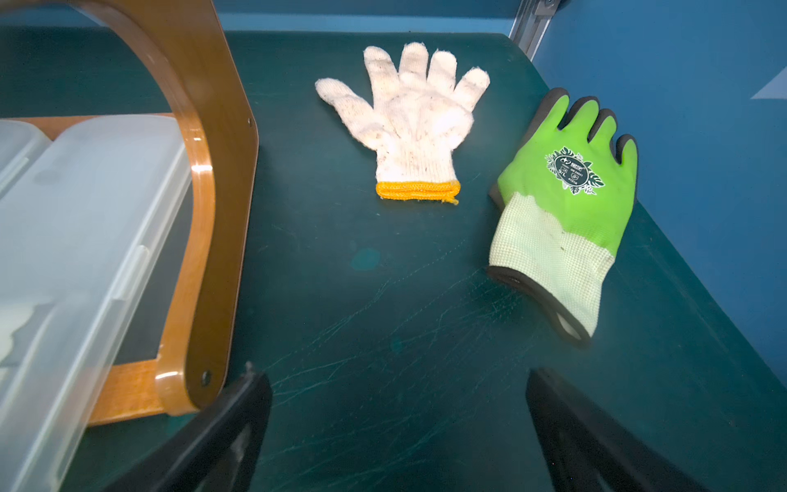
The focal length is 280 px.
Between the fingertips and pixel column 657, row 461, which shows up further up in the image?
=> The fingertips are further up in the image.
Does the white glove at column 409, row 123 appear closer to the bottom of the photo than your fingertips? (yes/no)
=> No.
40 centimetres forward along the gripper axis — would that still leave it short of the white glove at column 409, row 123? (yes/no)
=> no
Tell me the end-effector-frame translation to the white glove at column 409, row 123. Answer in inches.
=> The gripper should go 0.4 inches to the right, 2.5 inches up and 8.4 inches forward.
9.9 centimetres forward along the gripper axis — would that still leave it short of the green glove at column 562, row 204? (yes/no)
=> yes
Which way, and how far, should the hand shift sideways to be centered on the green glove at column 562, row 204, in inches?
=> Just about 4.8 inches to the right.
